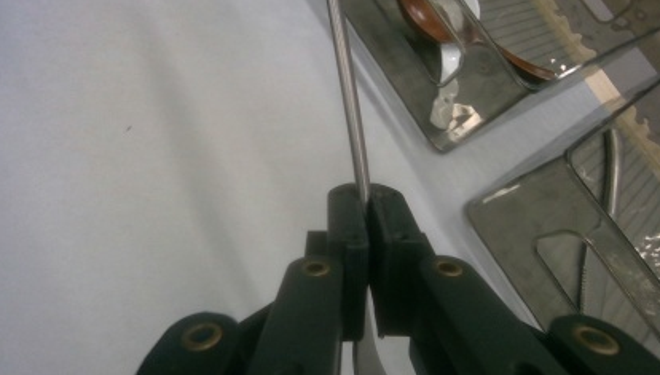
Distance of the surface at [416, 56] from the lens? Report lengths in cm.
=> Around 21.5 centimetres
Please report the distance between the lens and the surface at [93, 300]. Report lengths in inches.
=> Around 5.6 inches
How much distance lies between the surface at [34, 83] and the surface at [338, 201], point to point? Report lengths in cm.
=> Around 16.7 centimetres
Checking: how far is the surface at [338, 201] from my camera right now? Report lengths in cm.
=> Around 9.7 centimetres
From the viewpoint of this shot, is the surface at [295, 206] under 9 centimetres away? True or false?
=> False
